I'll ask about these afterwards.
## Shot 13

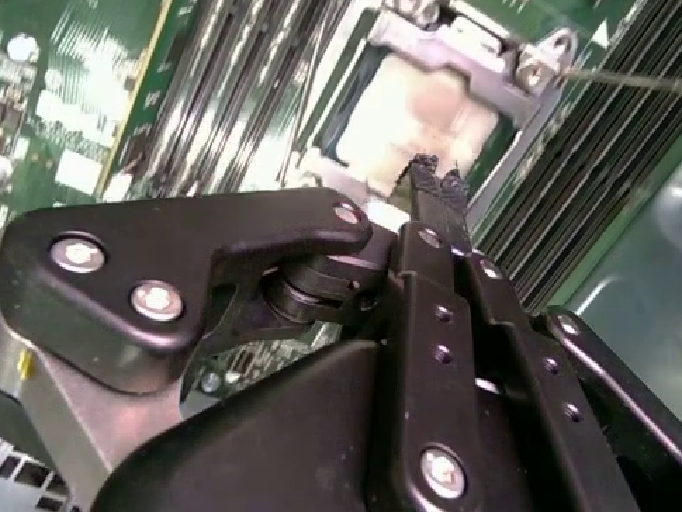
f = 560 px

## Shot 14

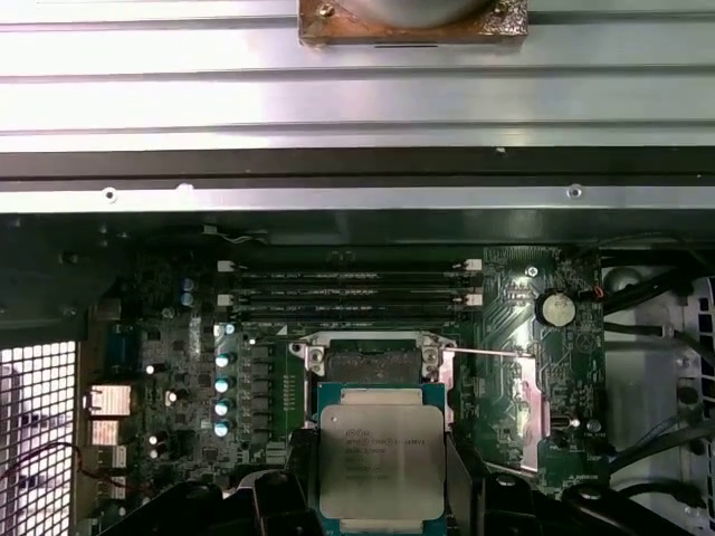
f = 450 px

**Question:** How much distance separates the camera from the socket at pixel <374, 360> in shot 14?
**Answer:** about 27.0 cm

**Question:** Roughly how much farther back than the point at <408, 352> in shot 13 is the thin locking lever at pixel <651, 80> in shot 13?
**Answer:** about 9.6 cm

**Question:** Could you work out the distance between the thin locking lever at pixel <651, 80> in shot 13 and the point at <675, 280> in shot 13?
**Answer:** about 6.6 cm

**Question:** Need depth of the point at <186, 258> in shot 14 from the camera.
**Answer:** about 28.1 cm

